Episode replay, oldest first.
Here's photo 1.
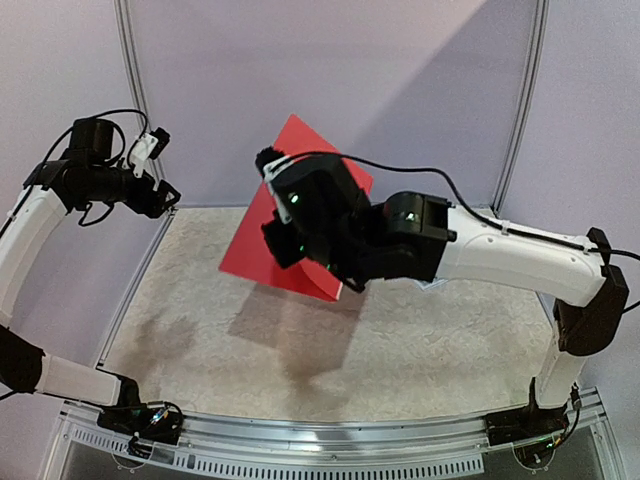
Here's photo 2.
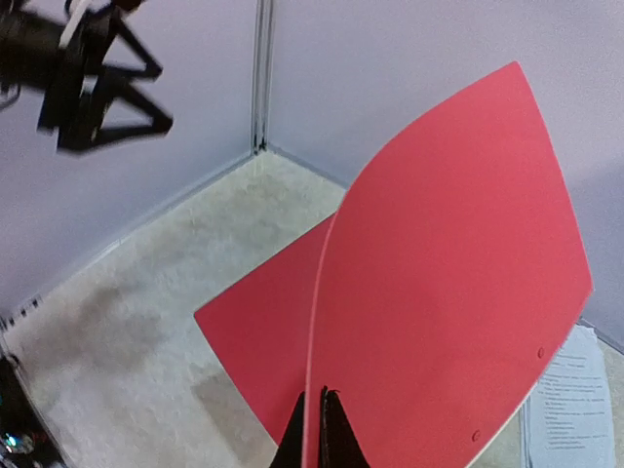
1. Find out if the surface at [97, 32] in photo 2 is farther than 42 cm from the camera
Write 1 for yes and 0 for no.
0
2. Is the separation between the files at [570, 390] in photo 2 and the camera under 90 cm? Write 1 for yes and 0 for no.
1
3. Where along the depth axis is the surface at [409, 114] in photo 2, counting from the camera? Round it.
58 cm
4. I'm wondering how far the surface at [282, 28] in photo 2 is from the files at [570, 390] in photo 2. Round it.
91 cm
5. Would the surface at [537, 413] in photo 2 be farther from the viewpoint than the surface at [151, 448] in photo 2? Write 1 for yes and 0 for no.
1
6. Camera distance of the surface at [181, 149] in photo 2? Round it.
64 cm
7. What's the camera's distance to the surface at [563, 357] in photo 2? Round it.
47 cm
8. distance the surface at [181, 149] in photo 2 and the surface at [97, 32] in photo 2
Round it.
48 cm
